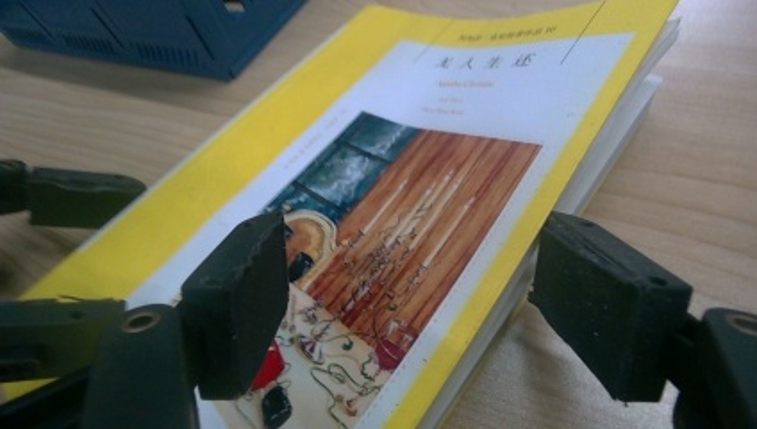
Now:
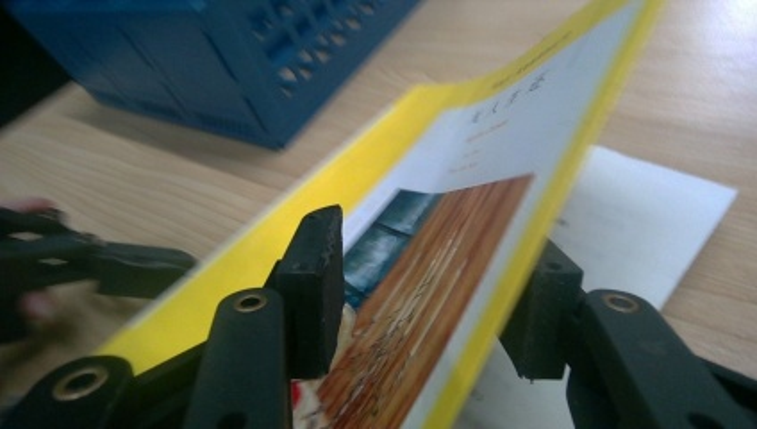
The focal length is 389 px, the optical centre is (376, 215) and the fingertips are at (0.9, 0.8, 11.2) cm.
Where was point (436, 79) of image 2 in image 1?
[386, 4]
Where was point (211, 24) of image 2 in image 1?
out of view
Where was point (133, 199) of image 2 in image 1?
[70, 138]
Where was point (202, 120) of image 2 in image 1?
[140, 51]
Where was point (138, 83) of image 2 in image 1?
[64, 13]
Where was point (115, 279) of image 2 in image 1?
[57, 203]
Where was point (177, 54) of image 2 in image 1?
out of view
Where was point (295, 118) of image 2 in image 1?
[244, 46]
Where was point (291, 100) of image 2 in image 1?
[238, 25]
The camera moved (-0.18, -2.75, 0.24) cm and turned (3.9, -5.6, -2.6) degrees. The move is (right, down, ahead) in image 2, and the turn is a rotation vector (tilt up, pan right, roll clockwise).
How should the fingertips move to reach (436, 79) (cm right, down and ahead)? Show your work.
Same point in image 1: (386, 4)
Lens distortion: small
Without the rotation = (386, 4) rotated by (-3.9, 5.6, 2.6) degrees = (432, 37)
Disparity in y = 37 - 79 = -42 px
Pixels from centre = 37 - 215 = -178 px
Depth = (focal length * move down - pixels from centre * move ahead) / disparity = (389 * (-2.75) - (-178) * 0.24) / (-42) = (-1069.75 - (-42.72)) / (-42) = -1027.03 / (-42) = 24.5 cm
Right of the camera = (x - centre x) * depth / focal length = (436 - 376) * 24.5 / 389 = 3.8 cm
Down from the camera = (y - centre y) * depth / focal length = (79 - 215) * 24.5 / 389 = -8.6 cm
From the fingertips = (right, down, depth) - fingertips = (3.8, -8.6, 24.5) - (0.9, 0.8, 11.2) = (2.9, -9.4, 13.3) cm
Would closing now pinch that exact spot? no
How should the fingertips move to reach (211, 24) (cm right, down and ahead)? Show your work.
Same point in image 1: out of view, so can't triangulate
Depth by eye ≈ 17.9 cm
Right of the camera ≈ -7.7 cm
Down from the camera ≈ -8.9 cm
From the fingertips = (right, down, depth) - fingertips = (-7.7, -8.9, 17.9) - (0.9, 0.8, 11.2) = (-8.6, -9.7, 6.7) cm
Would closing now pinch that exact spot? no
